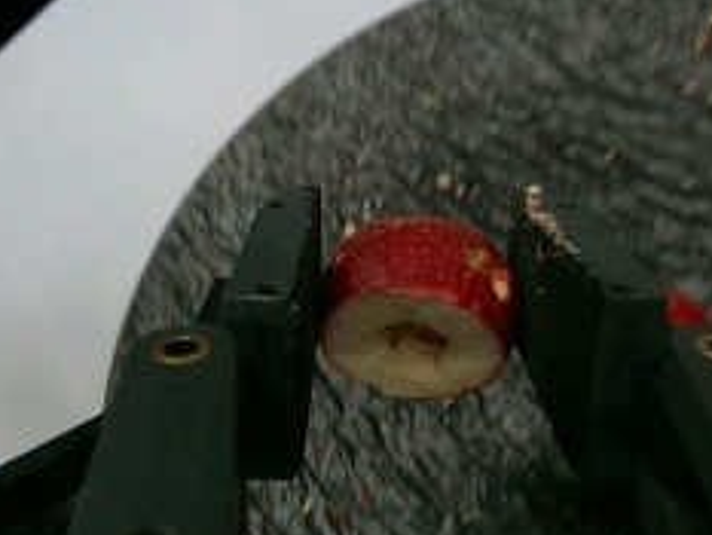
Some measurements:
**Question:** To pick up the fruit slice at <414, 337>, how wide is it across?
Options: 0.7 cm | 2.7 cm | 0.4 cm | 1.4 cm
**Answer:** 2.7 cm

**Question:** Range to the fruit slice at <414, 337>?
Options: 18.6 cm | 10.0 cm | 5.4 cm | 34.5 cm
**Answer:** 10.0 cm

